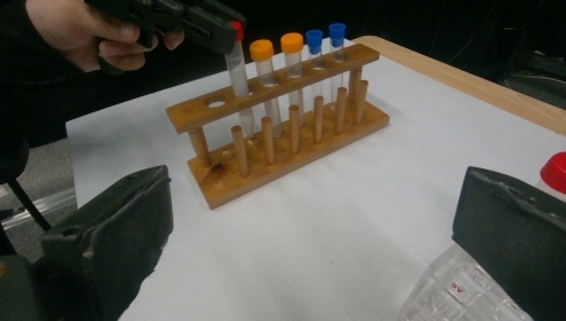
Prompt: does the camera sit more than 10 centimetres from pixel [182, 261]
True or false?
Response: True

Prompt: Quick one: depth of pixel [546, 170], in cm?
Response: I'd say 14.2 centimetres.

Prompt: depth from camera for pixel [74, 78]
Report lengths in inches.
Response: 11.9 inches or so.

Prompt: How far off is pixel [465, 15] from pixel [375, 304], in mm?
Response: Close to 1465 millimetres.

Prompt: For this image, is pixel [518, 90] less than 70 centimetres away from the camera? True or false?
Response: False

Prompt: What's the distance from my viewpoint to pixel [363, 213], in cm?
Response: That's 27.4 centimetres.

